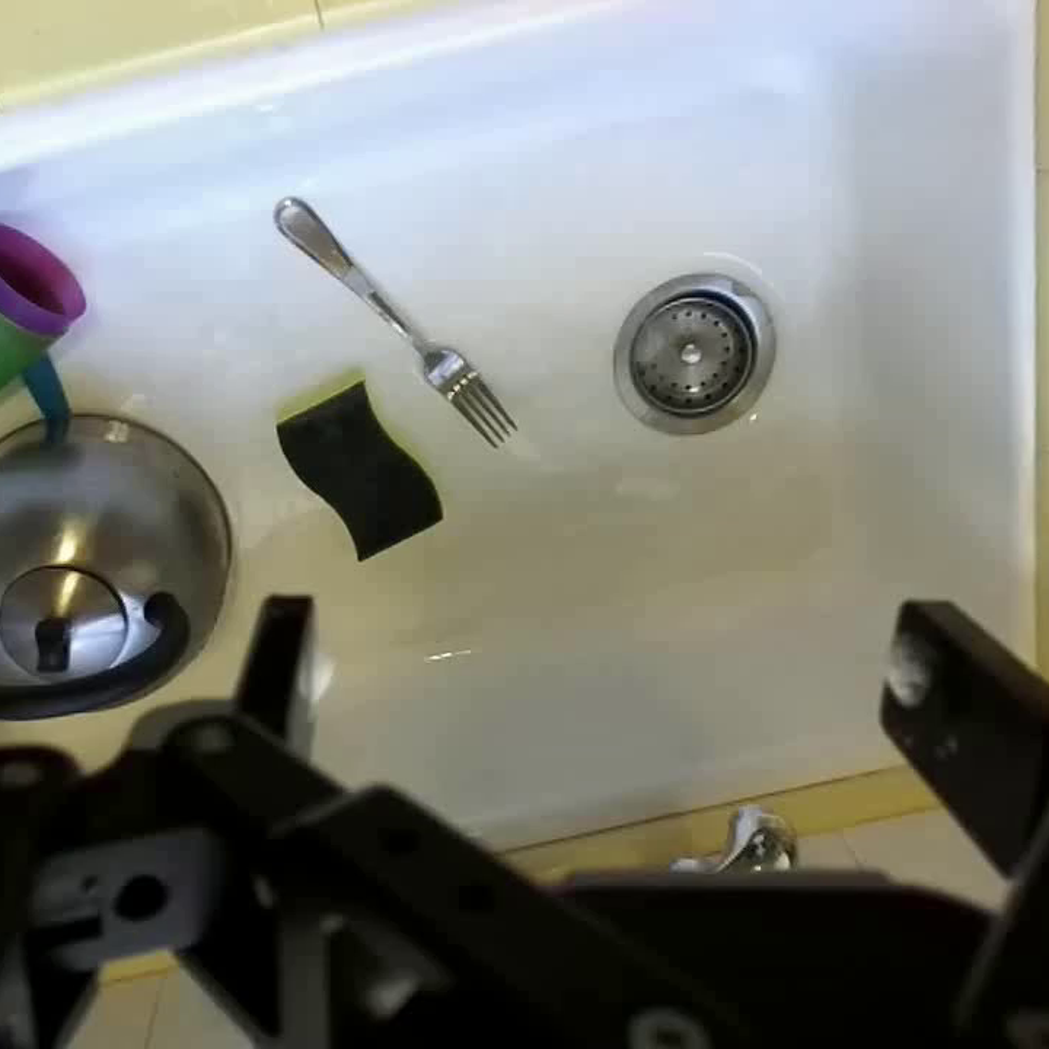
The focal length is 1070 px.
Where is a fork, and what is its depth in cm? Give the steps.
Pixel: (375, 299)
Edge pixels: (278, 202), (511, 435)
Apparent span = √((511 − 278)² + (435 − 202)²) = 330 px
Real span ≈ 21.9 cm
Depth = focal length × real span ÷ apparent span = 1070 × 21.9 ÷ 330 = 71.0 cm
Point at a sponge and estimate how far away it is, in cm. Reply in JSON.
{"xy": [364, 469], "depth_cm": 73.3}
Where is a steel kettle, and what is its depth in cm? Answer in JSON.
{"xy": [83, 496], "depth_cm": 65.1}
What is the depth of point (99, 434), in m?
0.702
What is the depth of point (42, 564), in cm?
62.9
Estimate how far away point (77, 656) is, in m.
0.630
